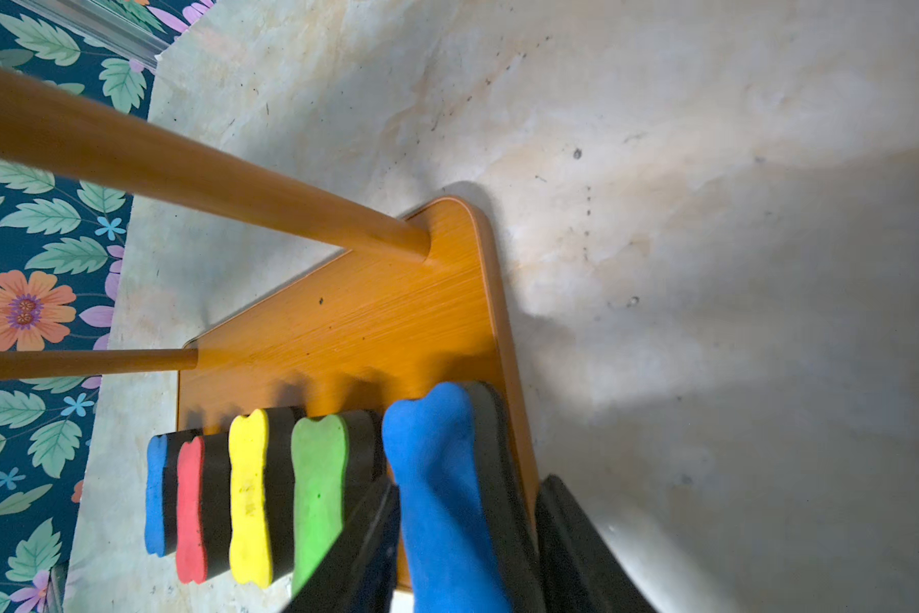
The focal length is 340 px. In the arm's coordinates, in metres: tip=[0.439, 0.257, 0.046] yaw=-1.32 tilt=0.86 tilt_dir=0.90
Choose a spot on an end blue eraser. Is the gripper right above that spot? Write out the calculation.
End blue eraser: pixel (438, 467)
Spot straight below the gripper: (457, 494)
Gap right in the image ~ -0.006 m
Gap up in the image ~ 0.006 m
Image right, in the arm's axes = (cos(yaw), sin(yaw)) = (cos(-1.32), sin(-1.32)) = (0.248, -0.969)
Image up, in the arm's axes = (-sin(yaw), cos(yaw)) = (0.969, 0.248)
Move = gap right * image right + gap up * image up = -0.006 * (0.248, -0.969) + 0.006 * (0.969, 0.248) = (0.004, 0.007) m
Goal = tip + move = (0.439, 0.257) + (0.004, 0.007) = (0.443, 0.264) m
Distance to move = sqrt(0.004**2 + 0.007**2) = 0.008 m
Lined up (within 0.02 m)? 0.008 < 0.02, so yes
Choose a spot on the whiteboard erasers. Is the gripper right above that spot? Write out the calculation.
Whiteboard erasers: pixel (250, 494)
Spot straight below the gripper: (457, 494)
Gap right in the image ~ -0.124 m
Gap up in the image ~ -0.025 m
Image right, in the arm's axes = (cos(yaw), sin(yaw)) = (cos(-1.32), sin(-1.32)) = (0.248, -0.969)
Image up, in the arm's axes = (-sin(yaw), cos(yaw)) = (0.969, 0.248)
Move = gap right * image right + gap up * image up = -0.124 * (0.248, -0.969) + (-0.025) * (0.969, 0.248) = (-0.055, 0.114) m
Goal = tip + move = (0.439, 0.257) + (-0.055, 0.114) = (0.384, 0.371) m
Distance to move = sqrt((-0.055)**2 + 0.114**2) = 0.127 m
Lined up (within 0.02 m)? 0.127 >= 0.02, so no
